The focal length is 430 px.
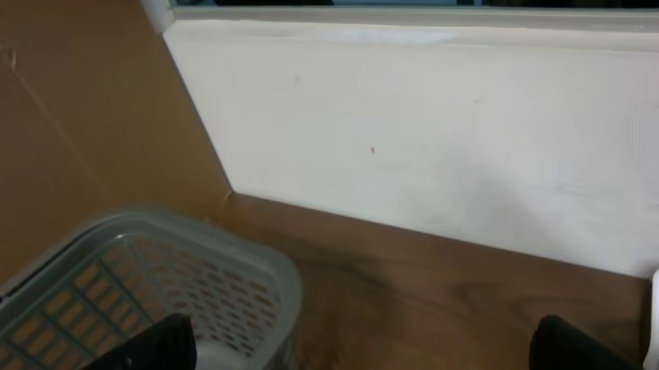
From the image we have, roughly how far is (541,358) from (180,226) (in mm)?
441

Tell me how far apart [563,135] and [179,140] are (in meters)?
0.632

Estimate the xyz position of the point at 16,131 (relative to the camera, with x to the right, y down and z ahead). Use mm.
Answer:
(-394, -68, 569)

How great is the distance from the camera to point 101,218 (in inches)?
20.10

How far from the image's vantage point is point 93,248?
0.505 m

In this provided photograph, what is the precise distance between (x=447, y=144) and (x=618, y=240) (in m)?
0.282

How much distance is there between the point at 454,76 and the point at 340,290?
1.251 feet

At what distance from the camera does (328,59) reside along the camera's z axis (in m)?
0.615

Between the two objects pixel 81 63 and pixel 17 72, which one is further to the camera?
pixel 81 63

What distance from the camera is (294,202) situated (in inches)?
34.85

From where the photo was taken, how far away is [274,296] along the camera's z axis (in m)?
0.404

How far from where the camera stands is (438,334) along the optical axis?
2.025 ft

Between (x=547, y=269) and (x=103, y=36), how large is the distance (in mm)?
758

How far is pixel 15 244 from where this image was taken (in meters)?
0.594

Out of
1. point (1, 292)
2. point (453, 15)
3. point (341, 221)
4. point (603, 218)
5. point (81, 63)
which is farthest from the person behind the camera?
point (341, 221)

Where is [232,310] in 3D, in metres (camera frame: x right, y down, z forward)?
(-0.115, 0.150, 0.524)

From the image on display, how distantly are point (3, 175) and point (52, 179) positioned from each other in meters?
0.059

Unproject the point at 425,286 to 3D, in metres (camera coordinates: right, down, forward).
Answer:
(0.154, 0.163, 0.683)

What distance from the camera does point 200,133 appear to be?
0.846m

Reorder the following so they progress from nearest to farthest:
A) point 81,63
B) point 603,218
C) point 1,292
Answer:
point 1,292 < point 603,218 < point 81,63

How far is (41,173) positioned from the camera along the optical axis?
0.605 meters

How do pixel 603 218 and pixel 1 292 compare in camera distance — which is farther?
pixel 603 218
